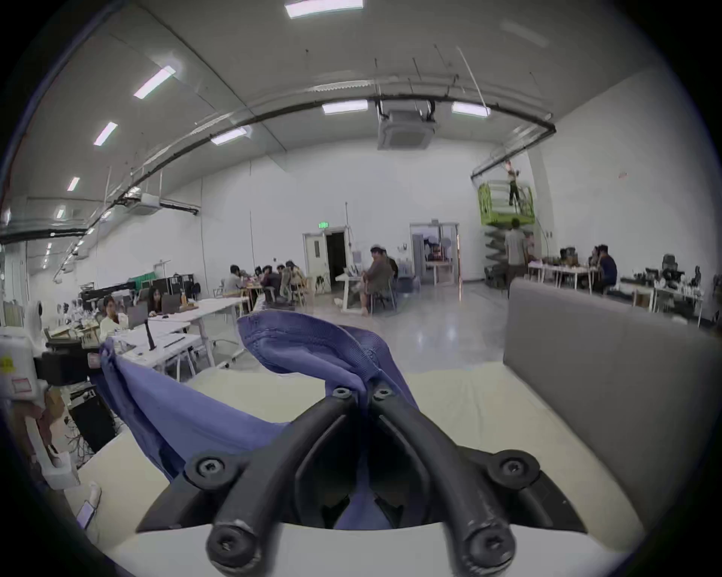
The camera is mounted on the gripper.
(1) Camera-to-spot at pixel [444, 389] range in metres? Round it.
Solution: 0.9
(2) Estimate the extra distance from the camera to the spot at pixel [191, 288] compared with the spot at pixel [512, 247]. (in metres) Round it.
Solution: 3.2
(3) Please report the distance between the lens and the spot at pixel [205, 301]. (in metres) Round it.
Solution: 2.6
(4) I'm wondering how far the spot at pixel [444, 389] is from the spot at pixel [366, 165]. (in metres) Round it.
Solution: 7.1
(5) Depth reading at the spot at pixel [424, 203] in metres? Round it.
Solution: 6.5
(6) Quick sanity check: the spot at pixel [366, 165] more than 15 meters out from the camera?
Solution: Nope.
